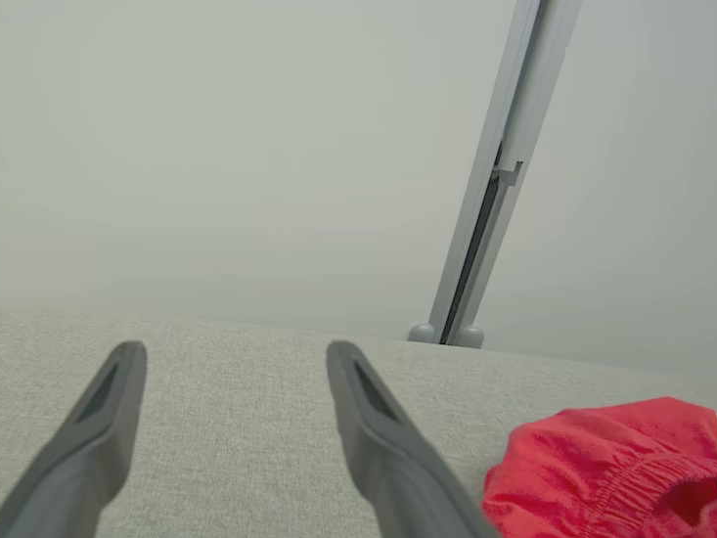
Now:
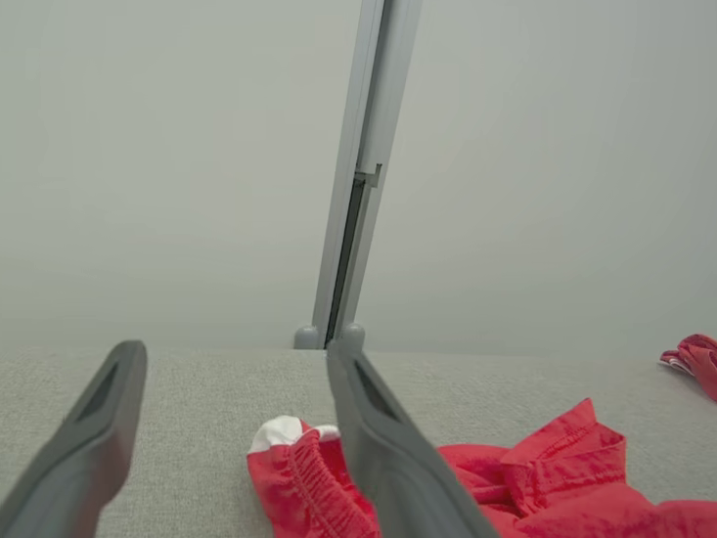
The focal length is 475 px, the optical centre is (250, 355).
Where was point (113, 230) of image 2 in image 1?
[245, 217]
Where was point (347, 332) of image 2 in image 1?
[465, 333]
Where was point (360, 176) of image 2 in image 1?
[496, 173]
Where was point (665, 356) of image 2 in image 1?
out of view
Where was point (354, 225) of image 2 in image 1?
[484, 224]
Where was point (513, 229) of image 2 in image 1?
[662, 238]
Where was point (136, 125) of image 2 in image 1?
[278, 117]
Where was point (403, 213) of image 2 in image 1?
[540, 214]
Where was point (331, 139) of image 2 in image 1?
[471, 135]
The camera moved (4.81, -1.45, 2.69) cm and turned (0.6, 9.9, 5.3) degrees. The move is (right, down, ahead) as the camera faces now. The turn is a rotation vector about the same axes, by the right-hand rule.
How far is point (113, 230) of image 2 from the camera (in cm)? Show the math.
Match in image 1: (245, 217)
Lens distortion: small
Without the rotation = (245, 217) rotated by (-0.6, -9.9, -5.3) degrees = (149, 225)
Parallax in x = 149 - 113 = 36 px
Pixels from centre = 149 - 250 = -101 px
Depth = (focal length × move right - pixels from centre × move ahead) / parallax = (475 × 4.81 - (-101) × 2.69) / 36 = (2284.75 - (-271.69)) / 36 = 2556.44 / 36 = 71.0 cm
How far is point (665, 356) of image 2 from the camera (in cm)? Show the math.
Match in image 1: out of view, so can't triangulate
Depth by eye ≈ 51.8 cm
